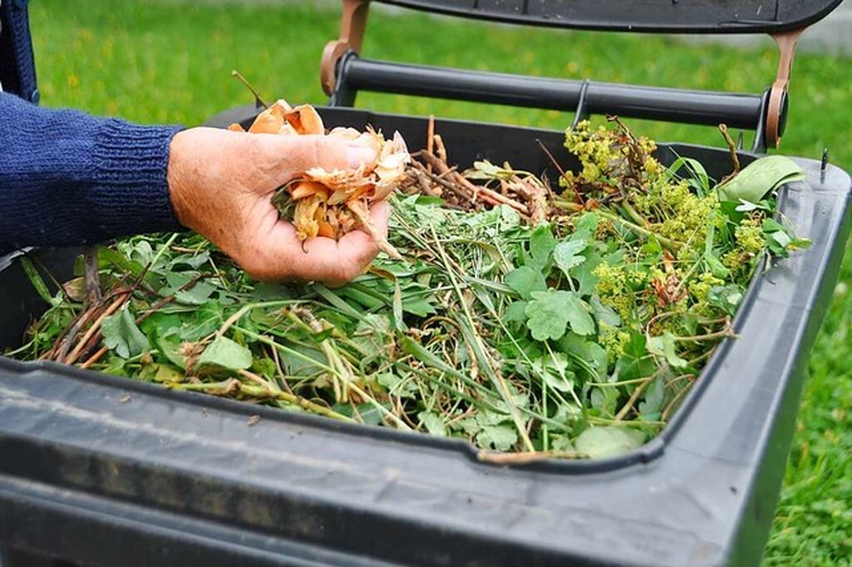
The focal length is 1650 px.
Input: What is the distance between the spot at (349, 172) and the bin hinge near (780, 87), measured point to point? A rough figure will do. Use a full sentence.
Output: The spot at (349, 172) and the bin hinge near (780, 87) sit about 45 cm from each other.
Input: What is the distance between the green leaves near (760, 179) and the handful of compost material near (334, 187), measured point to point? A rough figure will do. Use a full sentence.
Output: The green leaves near (760, 179) and the handful of compost material near (334, 187) sit about 33 cm from each other.
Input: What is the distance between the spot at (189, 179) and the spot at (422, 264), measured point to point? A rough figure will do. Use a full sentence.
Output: The spot at (189, 179) and the spot at (422, 264) sit about 17 cm from each other.
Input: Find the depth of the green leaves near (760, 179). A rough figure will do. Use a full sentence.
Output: The green leaves near (760, 179) are at a depth of 111 cm.
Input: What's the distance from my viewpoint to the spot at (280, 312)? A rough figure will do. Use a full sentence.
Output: The image puts the spot at (280, 312) at a depth of 95 cm.
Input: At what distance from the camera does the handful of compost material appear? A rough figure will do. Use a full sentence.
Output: Relative to the camera, the handful of compost material sits at a depth of 92 cm.
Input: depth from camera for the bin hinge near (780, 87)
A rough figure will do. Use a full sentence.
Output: The bin hinge near (780, 87) has a depth from the camera of 124 cm.
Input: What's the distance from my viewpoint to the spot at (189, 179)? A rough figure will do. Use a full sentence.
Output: The distance from the camera to the spot at (189, 179) is 92 cm.
